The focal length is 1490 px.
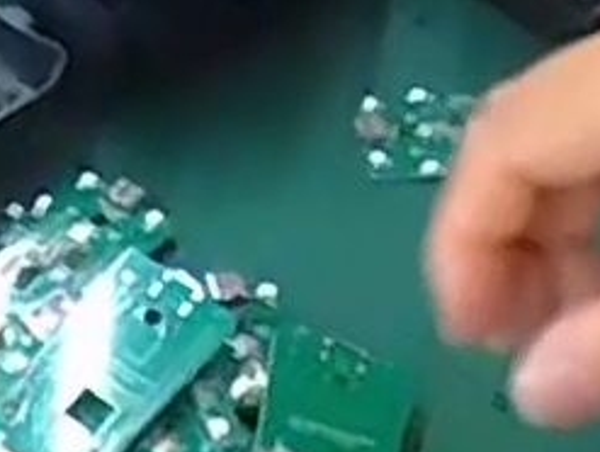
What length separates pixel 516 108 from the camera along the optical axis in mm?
265

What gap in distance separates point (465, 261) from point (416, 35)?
6.69 inches

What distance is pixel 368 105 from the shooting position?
15.97 inches

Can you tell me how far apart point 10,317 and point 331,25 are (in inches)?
5.15

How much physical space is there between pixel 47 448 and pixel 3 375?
2.4cm

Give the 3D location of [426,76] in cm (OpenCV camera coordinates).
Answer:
(3.5, -4.1, 41.6)

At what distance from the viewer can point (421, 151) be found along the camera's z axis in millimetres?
398

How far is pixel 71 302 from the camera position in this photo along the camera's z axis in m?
0.33

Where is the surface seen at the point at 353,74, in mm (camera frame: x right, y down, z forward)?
(14, -41, 409)

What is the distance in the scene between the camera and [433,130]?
40.0 centimetres

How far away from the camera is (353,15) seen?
0.42 metres

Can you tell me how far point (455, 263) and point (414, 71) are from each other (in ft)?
0.52

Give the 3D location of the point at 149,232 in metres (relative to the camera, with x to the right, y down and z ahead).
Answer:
(-0.037, 0.001, 0.366)

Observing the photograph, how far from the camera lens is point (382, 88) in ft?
1.35

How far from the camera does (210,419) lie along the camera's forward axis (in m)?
0.32

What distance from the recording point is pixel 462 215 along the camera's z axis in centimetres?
26.5
